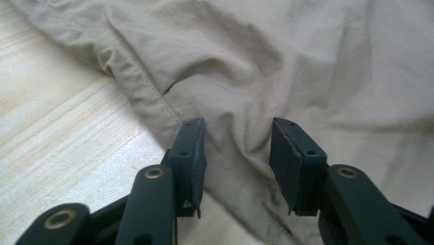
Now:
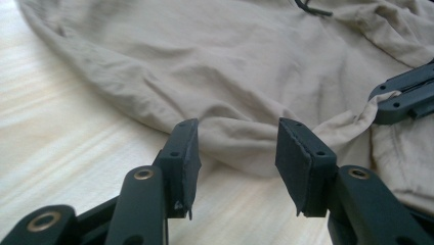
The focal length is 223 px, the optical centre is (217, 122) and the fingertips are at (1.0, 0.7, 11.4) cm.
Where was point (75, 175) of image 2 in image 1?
[48, 147]
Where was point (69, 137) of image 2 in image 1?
[37, 101]
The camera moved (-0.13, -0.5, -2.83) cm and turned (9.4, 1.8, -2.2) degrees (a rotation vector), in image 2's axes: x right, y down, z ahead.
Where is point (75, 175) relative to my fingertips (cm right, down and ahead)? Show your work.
Same point in image 1: (48, 147)
Lens distortion: small
Corrected for the turn = (48, 147) rotated by (-9.4, -1.8, 2.2) degrees = (30, 179)
Parallax in x = 30 − 75 = -45 px
Pixels from centre = 30 − 217 = -187 px
Depth = (focal length × move right − pixels from centre × move ahead) ÷ parallax = (223 × (-0.13) − (-187) × (-2.83)) ÷ (-45) = (-28.99 − 529.21) ÷ (-45) = -558.2 ÷ (-45) = 12.4 cm
Right of the camera = (x − centre x) × depth ÷ focal length = (75 − 217) × 12.4 ÷ 223 = -7.9 cm
Down from the camera = (y − centre y) × depth ÷ focal length = (175 − 122) × 12.4 ÷ 223 = 2.9 cm
Offset = (right, down, depth) − fingertips = (-7.9, 2.9, 12.4) − (1.0, 0.7, 11.4) = (-8.9, 2.2, 1.0) cm
If I closed now, would that point be between the fingertips? no
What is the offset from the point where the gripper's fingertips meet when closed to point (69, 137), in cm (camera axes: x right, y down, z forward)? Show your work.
Same point in image 1: (37, 101)
Lens distortion: small
Corrected for the turn = (37, 101) rotated by (-9.4, -1.8, 2.2) degrees = (26, 130)
Parallax in x = 26 − 69 = -43 px
Pixels from centre = 26 − 217 = -191 px
Depth = (focal length × move right − pixels from centre × move ahead) ÷ parallax = (223 × (-0.13) − (-191) × (-2.83)) ÷ (-43) = (-28.99 − 540.53) ÷ (-43) = -569.52 ÷ (-43) = 13.2 cm
Right of the camera = (x − centre x) × depth ÷ focal length = (69 − 217) × 13.2 ÷ 223 = -8.8 cm
Down from the camera = (y − centre y) × depth ÷ focal length = (137 − 122) × 13.2 ÷ 223 = 0.9 cm
Offset = (right, down, depth) − fingertips = (-8.8, 0.9, 13.2) − (1.0, 0.7, 11.4) = (-9.8, 0.2, 1.8) cm
If I closed now, would that point be between the fingertips? no
